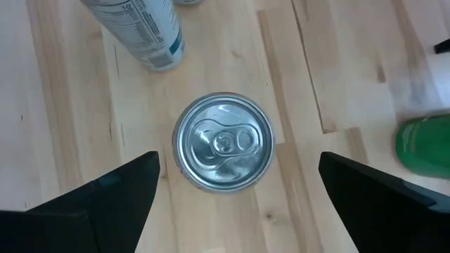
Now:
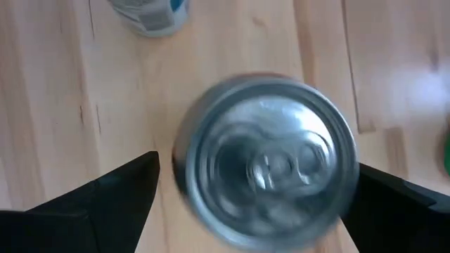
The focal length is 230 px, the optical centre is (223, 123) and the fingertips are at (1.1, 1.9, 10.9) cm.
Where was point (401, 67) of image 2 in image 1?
[353, 81]
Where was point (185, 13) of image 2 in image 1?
[181, 53]
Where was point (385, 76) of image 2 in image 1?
[341, 89]
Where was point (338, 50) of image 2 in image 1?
[300, 70]
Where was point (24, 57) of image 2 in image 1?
[72, 93]
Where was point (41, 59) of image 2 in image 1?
[83, 93]
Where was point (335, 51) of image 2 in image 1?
[298, 71]
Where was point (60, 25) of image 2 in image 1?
[95, 69]
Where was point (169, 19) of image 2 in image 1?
[170, 59]
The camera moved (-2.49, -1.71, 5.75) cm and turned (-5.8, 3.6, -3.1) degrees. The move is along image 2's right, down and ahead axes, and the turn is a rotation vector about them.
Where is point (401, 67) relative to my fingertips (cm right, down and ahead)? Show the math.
Match in image 1: (353, 81)
Lens distortion: small
Without the rotation = (353, 81) rotated by (5.8, -3.6, 3.1) degrees = (340, 65)
Shift in x = 340 - 401 = -61 px
Pixels from centre = 340 - 223 = 117 px
Depth = (focal length * move right - pixels from centre * move ahead) / shift = (230 * (-2.49) - 117 * 5.75) / (-61) = (-572.7 - 672.75) / (-61) = -1245.45 / (-61) = 20.4 cm
Right of the camera: about 16.0 cm
Down from the camera: about -5.1 cm
Offset = (right, down, depth) - fingertips = (16.0, -5.1, 20.4) - (1.1, 1.9, 10.9) = (14.9, -7.0, 9.5) cm
Would the fingertips close on that exact spot? no
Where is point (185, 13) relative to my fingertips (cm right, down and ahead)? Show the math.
Match in image 1: (181, 53)
Lens distortion: small
Without the rotation = (181, 53) rotated by (5.8, -3.6, 3.1) degrees = (169, 23)
Shift in x = 169 - 185 = -16 px
Pixels from centre = 169 - 223 = -54 px
Depth = (focal length * move right - pixels from centre * move ahead) / shift = (230 * (-2.49) - (-54) * 5.75) / (-16) = (-572.7 - (-310.5)) / (-16) = -262.2 / (-16) = 16.4 cm
Right of the camera: about -2.8 cm
Down from the camera: about -8.0 cm
Offset = (right, down, depth) - fingertips = (-2.8, -8.0, 16.4) - (1.1, 1.9, 10.9) = (-3.9, -9.9, 5.5) cm
Would the fingertips close on that exact spot? no
